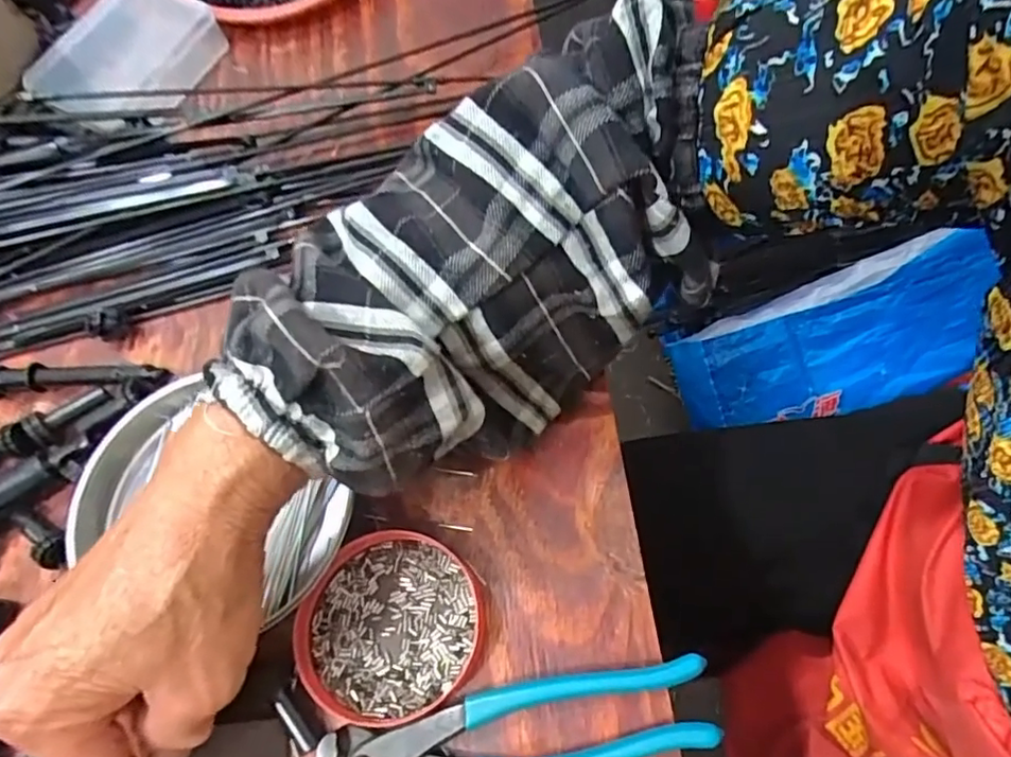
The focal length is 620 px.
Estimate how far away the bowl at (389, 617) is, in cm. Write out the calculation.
Edges: (388, 530), (388, 729)
Physical size: about 8.8 cm
Size in the image = 729 - 530 = 199 px
Distance = focal length * physical size / size in the image = 620 * 8.8 / 199 = 27.4 cm
